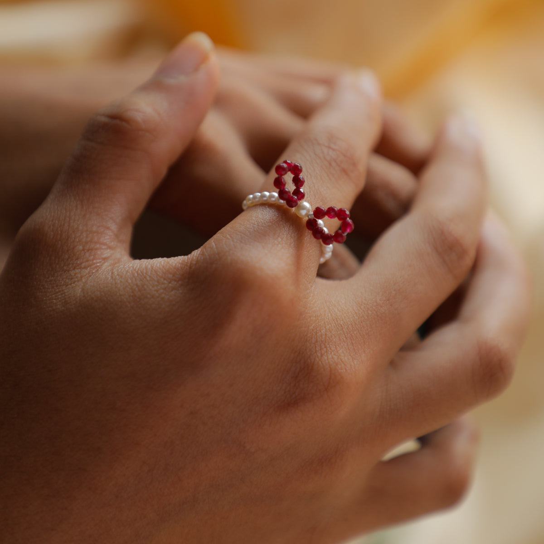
Camera distance of the beaded ring? Use metres. Tell me briefly. -> Approximately 0.18 m.
For point (40, 271) and point (263, 79), which is farther from the camera? Answer in a sentence. -> Point (263, 79) is the farther one.
If I drew a straight line from point (40, 271) to the beaded ring at pixel (304, 207), how long would it be? Use metres. Tell me briefly. -> approx 0.06 m
Point (263, 79) to point (344, 146), how far? Use metres. Tell me briefly. -> approx 0.07 m
